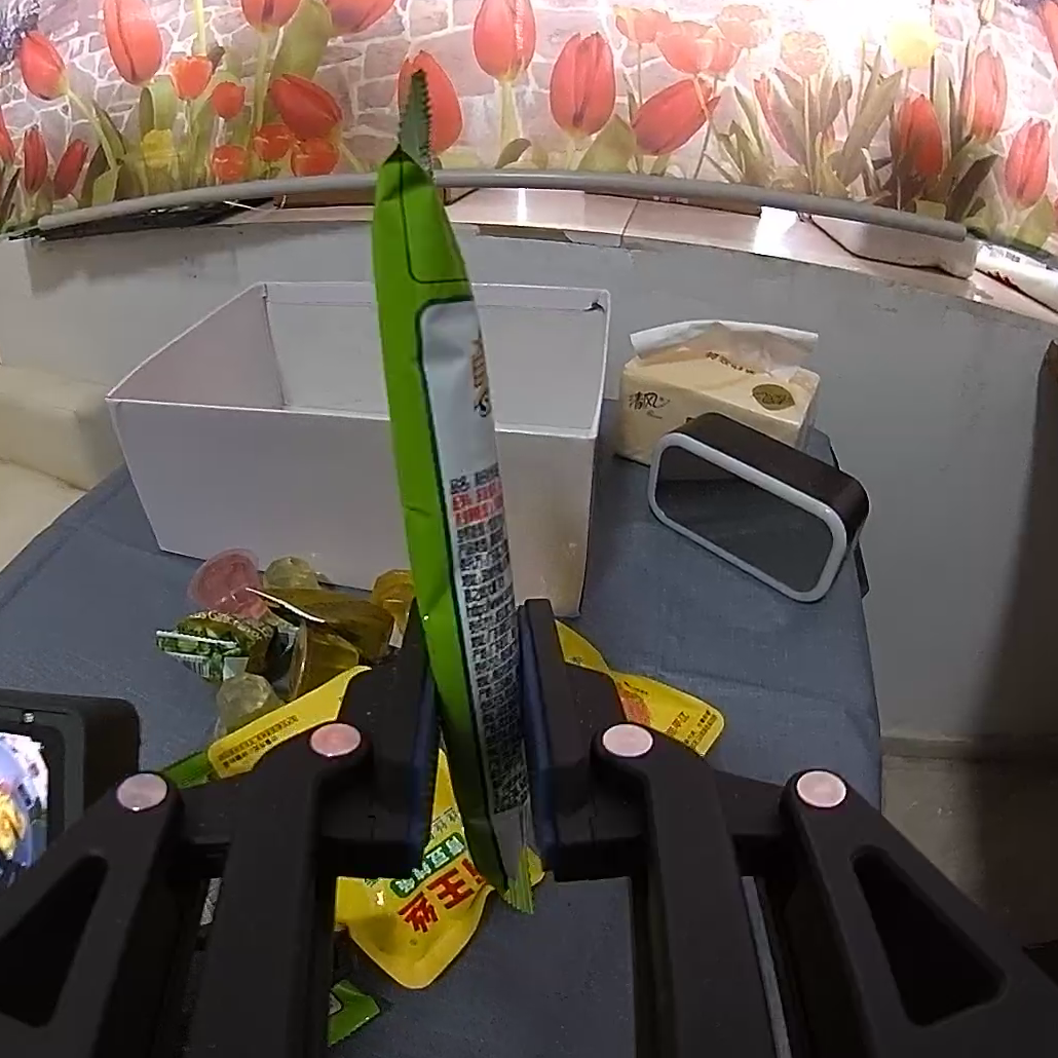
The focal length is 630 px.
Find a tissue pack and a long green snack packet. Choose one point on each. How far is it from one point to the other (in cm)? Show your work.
Tissue pack: pixel (745, 374), depth ≈ 41.0 cm
Long green snack packet: pixel (443, 425), depth ≈ 8.9 cm
Difference across the image ≈ 20.1 cm
Depth difference = 41.0 − 8.9 = 32.1 cm
Total distance = √(difference across the image² + depth difference²) = √(20.1² + 32.1²) = 37.9 cm
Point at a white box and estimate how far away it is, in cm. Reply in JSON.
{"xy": [255, 429], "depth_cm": 31.8}
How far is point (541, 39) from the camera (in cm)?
46.6
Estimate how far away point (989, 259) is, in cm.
51.8
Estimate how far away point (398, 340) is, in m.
0.09
